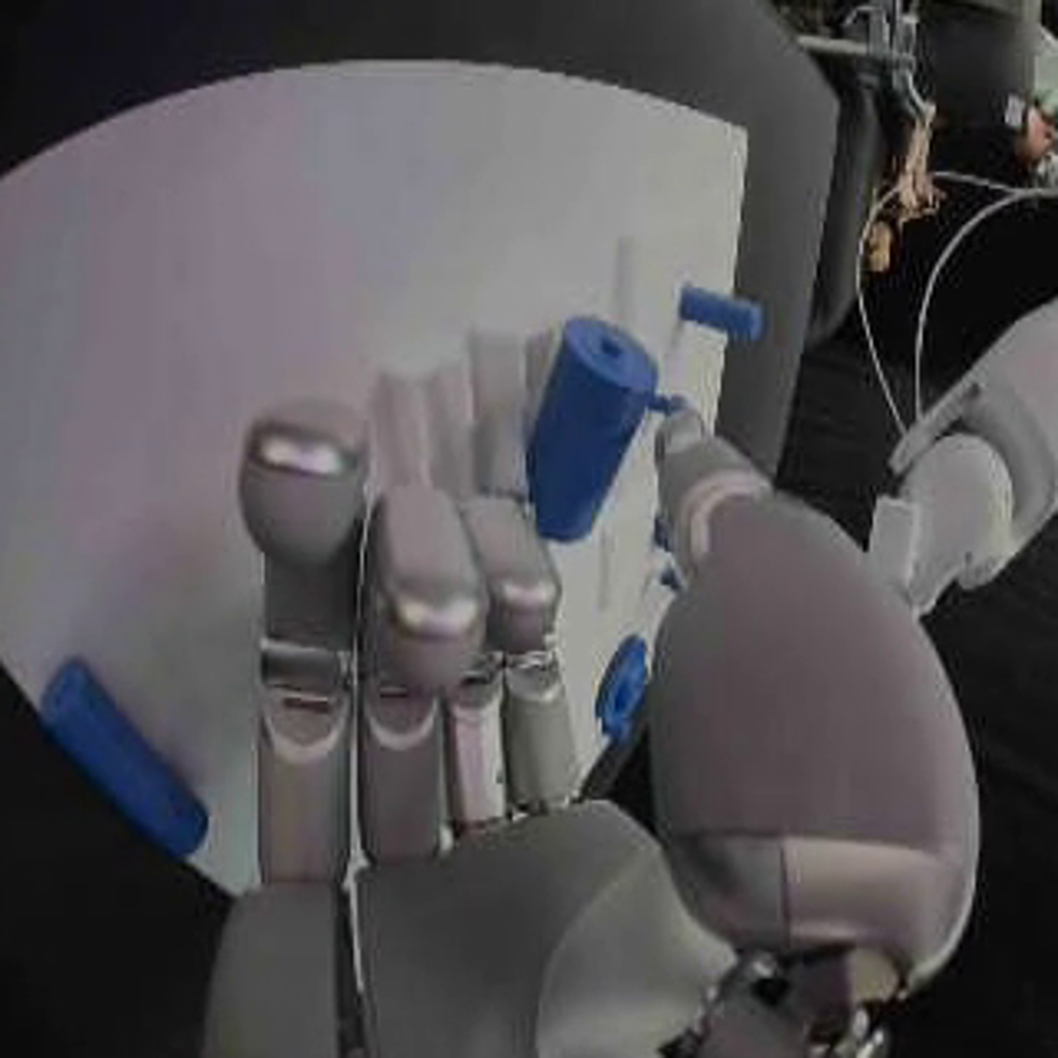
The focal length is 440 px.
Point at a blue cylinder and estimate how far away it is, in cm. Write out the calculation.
Position in the image: (600, 388)
Edge pixels: (535, 418), (627, 446)
Span in pixels = sqrt((627 - 535)**2 + (446 - 418)**2) = 96 px
Physical span ~ 3.1 cm
Distance = focal length * physical span / span in pixels = 440 * 3.1 / 96 = 14.2 cm
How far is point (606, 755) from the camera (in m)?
0.425
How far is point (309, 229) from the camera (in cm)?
8.2
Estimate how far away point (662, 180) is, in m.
0.181
